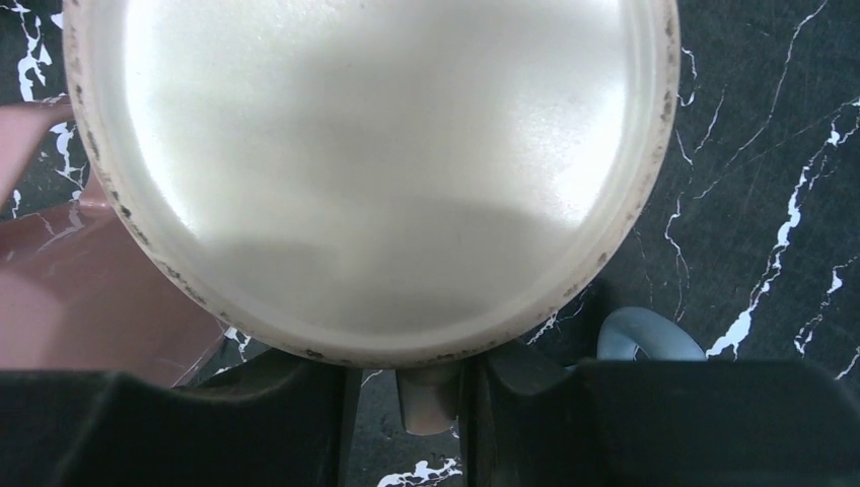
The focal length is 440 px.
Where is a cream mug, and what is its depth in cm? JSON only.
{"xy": [366, 172], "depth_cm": 8.5}
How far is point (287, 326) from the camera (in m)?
0.089
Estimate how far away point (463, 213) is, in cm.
8.7
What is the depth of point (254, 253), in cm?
8.6
